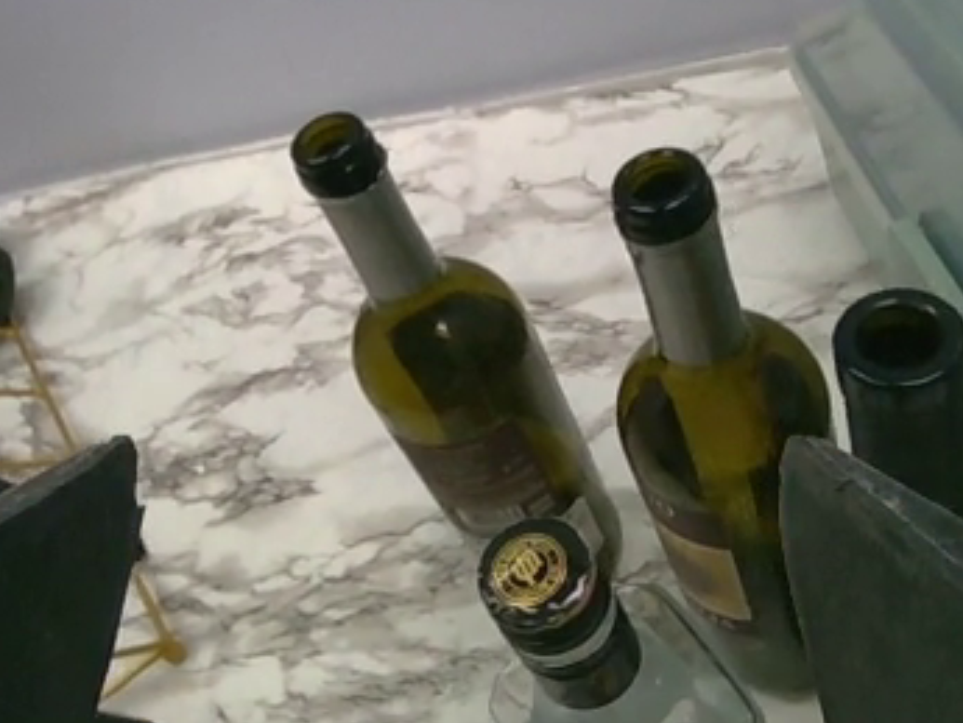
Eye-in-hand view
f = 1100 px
### Determine how far the end effector tips are from the dark green wine bottle near [448, 355].
a: 55.2 centimeters b: 26.8 centimeters
b

